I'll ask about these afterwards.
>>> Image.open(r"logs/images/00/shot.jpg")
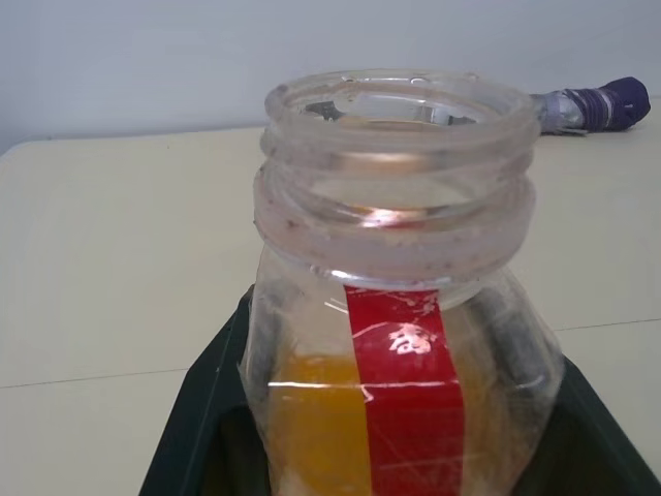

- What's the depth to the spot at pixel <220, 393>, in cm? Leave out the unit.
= 6.3
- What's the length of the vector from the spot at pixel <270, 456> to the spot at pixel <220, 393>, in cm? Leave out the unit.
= 1.3
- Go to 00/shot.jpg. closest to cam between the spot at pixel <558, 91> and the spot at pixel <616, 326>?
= spot at pixel <616, 326>
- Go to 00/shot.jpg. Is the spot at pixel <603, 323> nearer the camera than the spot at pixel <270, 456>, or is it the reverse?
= spot at pixel <270, 456>
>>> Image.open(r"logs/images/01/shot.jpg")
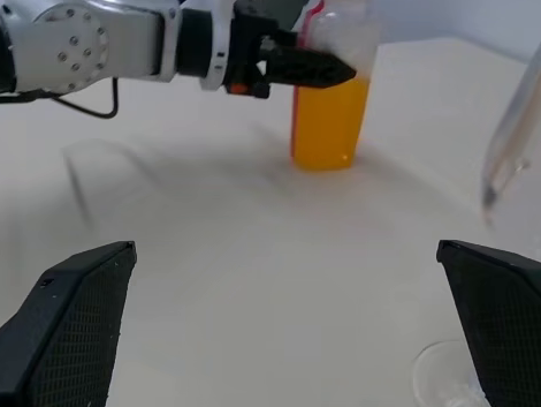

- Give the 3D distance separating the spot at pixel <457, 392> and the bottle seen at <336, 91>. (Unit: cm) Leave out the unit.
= 24.2
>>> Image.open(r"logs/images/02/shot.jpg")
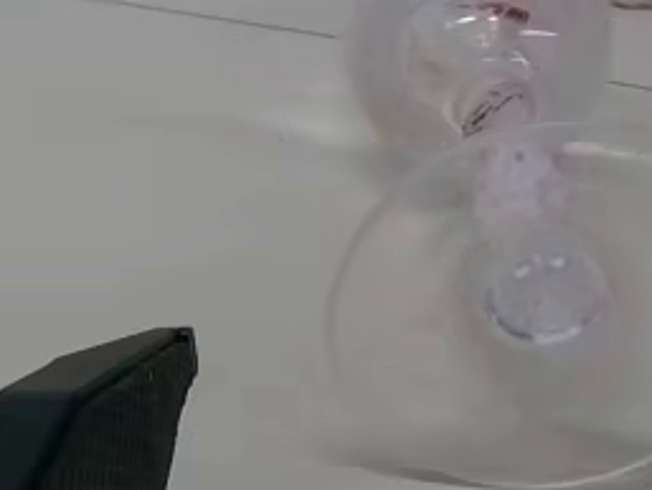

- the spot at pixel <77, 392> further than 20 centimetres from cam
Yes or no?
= no
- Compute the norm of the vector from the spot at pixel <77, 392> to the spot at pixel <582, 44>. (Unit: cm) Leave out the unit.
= 20.1
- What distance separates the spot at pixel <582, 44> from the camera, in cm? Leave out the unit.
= 25.0
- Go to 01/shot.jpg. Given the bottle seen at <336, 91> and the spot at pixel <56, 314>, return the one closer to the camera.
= spot at pixel <56, 314>
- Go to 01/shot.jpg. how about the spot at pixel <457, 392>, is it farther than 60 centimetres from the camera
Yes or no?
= no
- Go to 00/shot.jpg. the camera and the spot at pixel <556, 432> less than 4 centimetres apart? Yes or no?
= no
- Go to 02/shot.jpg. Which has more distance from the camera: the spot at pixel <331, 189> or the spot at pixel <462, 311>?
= spot at pixel <331, 189>
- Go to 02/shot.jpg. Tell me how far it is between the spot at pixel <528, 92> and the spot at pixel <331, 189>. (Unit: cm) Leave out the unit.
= 5.8
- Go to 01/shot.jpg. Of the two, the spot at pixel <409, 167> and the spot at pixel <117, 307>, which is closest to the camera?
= spot at pixel <117, 307>
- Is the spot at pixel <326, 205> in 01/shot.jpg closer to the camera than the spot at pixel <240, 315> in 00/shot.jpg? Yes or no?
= no
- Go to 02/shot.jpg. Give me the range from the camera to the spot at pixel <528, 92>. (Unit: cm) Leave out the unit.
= 22.7
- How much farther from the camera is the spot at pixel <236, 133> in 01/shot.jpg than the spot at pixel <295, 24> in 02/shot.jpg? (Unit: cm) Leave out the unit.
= 13.3
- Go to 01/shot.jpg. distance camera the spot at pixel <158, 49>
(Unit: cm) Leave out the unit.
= 33.8
